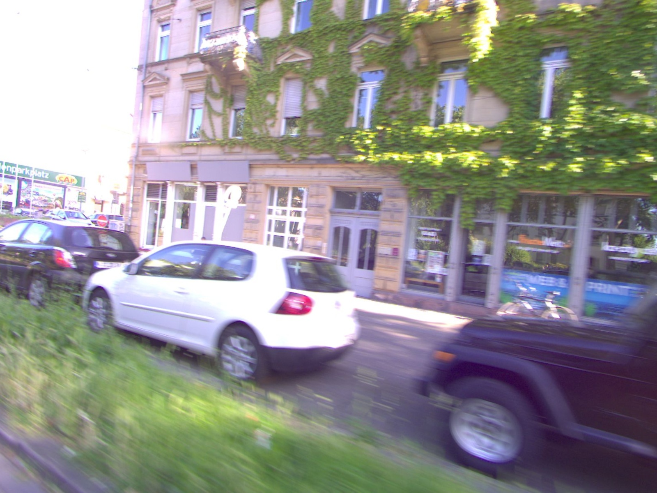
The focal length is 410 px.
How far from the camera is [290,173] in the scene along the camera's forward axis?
14.5 m

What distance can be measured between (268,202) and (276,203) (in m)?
0.34

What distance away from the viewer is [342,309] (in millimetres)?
4765

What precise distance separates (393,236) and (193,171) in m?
9.40

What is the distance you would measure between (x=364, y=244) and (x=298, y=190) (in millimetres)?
3520

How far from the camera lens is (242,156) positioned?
15646 millimetres

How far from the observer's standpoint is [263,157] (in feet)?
49.6

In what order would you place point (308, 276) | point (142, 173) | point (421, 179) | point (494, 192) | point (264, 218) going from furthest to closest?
point (142, 173), point (264, 218), point (421, 179), point (494, 192), point (308, 276)

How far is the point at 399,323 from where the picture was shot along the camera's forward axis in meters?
9.30

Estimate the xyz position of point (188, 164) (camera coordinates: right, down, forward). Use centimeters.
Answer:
(-580, -326, 1707)

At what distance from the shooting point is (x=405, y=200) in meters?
12.2

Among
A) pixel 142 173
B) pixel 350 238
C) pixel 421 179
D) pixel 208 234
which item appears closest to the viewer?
pixel 421 179

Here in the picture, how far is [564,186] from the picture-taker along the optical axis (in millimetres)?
9691

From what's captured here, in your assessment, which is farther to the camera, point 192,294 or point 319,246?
point 319,246

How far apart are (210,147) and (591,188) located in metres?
13.4

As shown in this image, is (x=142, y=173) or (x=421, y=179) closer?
(x=421, y=179)

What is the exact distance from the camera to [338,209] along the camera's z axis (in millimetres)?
14241

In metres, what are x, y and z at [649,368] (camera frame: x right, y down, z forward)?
(2.13, 0.78, 2.62)

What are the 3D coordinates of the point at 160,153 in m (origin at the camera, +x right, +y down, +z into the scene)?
(-7.49, -3.97, 18.40)

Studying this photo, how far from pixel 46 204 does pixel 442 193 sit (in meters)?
41.9

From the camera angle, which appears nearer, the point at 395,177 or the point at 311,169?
the point at 395,177

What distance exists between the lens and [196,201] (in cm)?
1755

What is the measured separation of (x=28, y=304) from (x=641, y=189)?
40.7 feet
